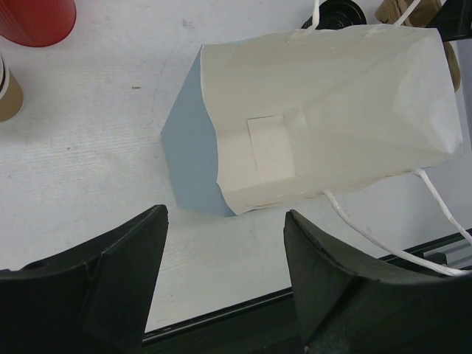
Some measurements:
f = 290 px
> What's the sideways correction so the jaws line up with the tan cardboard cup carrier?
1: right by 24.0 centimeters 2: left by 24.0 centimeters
2
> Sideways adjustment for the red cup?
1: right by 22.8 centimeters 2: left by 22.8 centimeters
2
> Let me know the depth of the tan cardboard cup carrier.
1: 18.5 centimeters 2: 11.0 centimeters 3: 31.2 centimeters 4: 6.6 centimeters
3
